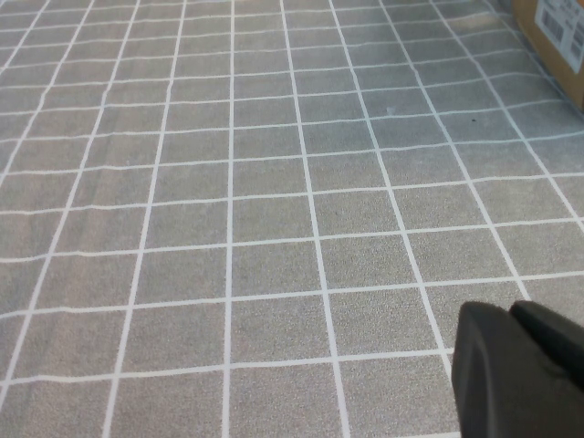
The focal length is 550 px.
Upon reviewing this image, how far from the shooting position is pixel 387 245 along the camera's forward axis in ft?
0.981

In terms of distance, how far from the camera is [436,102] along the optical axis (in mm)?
403

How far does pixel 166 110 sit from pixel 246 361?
0.227 m

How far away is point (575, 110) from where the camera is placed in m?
0.390

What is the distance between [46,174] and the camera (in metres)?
0.354

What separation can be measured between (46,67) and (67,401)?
321 millimetres

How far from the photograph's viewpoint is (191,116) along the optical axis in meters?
0.400

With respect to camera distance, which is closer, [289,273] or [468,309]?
[468,309]

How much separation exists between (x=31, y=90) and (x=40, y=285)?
21.3 cm

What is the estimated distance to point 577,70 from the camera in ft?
1.252

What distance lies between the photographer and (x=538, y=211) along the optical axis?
31.6 centimetres

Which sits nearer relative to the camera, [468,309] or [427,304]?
[468,309]

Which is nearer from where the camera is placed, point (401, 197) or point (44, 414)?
point (44, 414)

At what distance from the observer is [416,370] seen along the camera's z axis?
0.798 feet

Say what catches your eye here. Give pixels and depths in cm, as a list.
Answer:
- box [552, 31]: 41.5 cm

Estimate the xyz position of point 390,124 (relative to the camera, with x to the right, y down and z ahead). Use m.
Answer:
(0.070, -0.074, 0.385)

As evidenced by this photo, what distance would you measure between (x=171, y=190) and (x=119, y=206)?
0.105ft

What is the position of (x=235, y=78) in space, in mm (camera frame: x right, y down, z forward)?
(-42, -120, 437)
